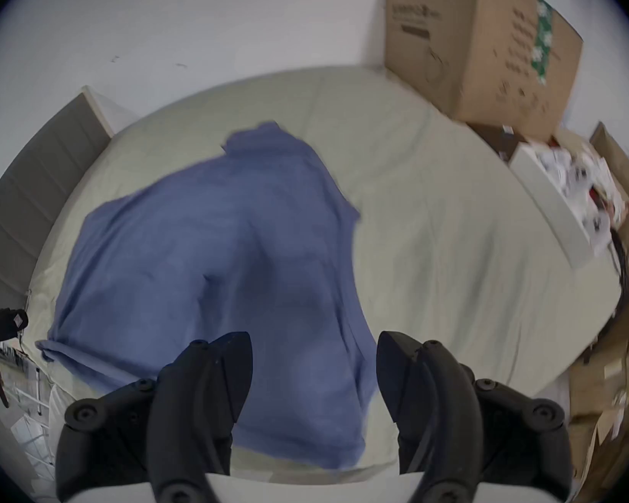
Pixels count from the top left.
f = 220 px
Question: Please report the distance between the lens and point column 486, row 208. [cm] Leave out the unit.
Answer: 28.5

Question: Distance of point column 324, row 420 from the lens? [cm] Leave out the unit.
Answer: 17.5

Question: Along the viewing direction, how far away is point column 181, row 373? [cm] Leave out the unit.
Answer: 6.2

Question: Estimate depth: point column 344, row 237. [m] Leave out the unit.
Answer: 0.276

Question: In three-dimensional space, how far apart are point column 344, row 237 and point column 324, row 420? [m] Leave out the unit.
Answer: 0.214

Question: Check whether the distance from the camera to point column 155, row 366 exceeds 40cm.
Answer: no

